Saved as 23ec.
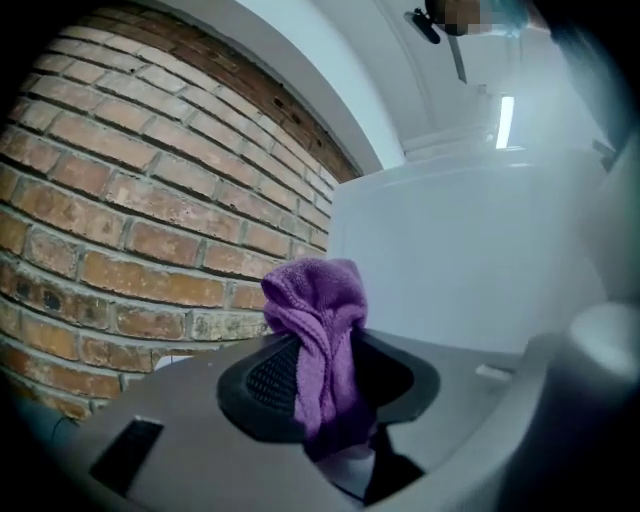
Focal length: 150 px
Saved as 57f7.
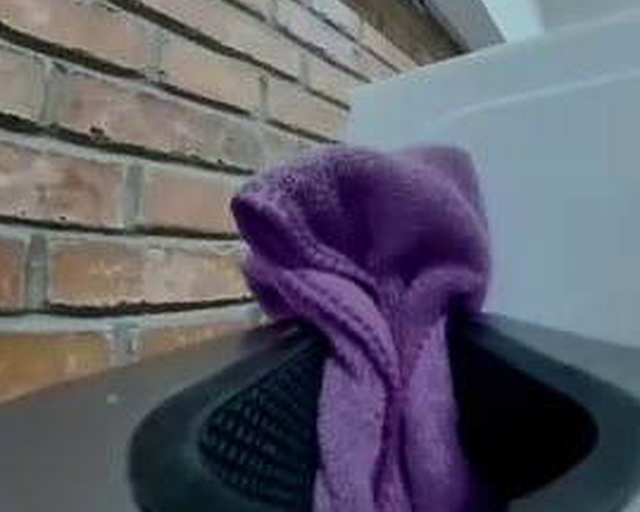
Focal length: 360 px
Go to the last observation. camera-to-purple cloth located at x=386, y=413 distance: 96 millimeters
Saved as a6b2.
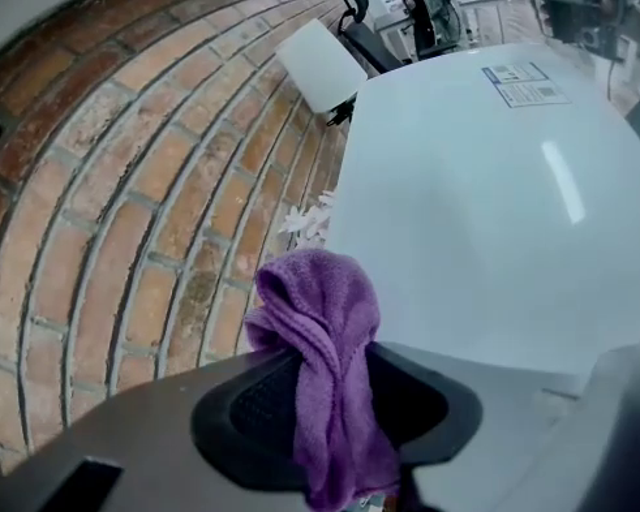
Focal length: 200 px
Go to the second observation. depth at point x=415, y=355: 96 millimeters
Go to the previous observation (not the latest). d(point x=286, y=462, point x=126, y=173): 241 millimeters
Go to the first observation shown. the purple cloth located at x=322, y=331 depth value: 86 millimeters
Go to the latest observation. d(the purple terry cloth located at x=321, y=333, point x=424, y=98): 250 millimeters
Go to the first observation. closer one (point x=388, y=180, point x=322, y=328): point x=322, y=328
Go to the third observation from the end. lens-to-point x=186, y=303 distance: 180 millimeters
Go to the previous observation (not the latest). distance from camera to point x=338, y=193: 94 millimeters
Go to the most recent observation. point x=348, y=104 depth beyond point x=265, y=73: 91 millimeters
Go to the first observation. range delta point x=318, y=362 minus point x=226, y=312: -149 millimeters
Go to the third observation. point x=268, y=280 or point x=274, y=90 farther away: point x=274, y=90
